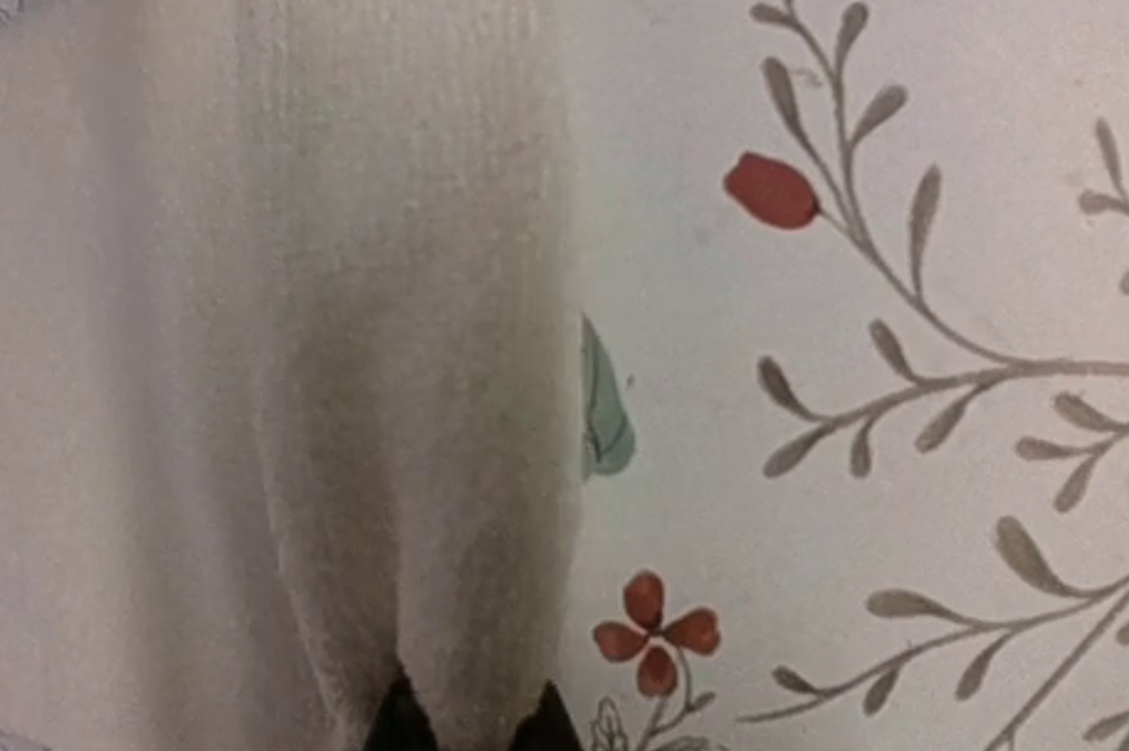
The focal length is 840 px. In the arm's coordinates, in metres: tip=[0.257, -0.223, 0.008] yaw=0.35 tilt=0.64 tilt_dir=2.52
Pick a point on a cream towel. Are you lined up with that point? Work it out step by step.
Cream towel: pixel (166, 300)
Where the gripper would land if lowered vertically: (473, 714)
Offset right in the image: about -0.045 m
Offset up in the image: about 0.052 m
Image right, in the arm's axes = (cos(yaw), sin(yaw)) = (cos(0.35), sin(0.35)) = (0.939, 0.343)
Image up, in the arm's axes = (-sin(yaw), cos(yaw)) = (-0.343, 0.939)
Move = offset right * image right + offset up * image up = -0.045 * (0.939, 0.343) + 0.052 * (-0.343, 0.939) = (-0.060, 0.033) m
New position = tip + move = (0.257, -0.223) + (-0.060, 0.033) = (0.197, -0.190) m
Length of the move = sqrt((-0.060)^2 + 0.033^2) = 0.068 m
Lined up (within 0.02 m)? 0.068 >= 0.02, so no
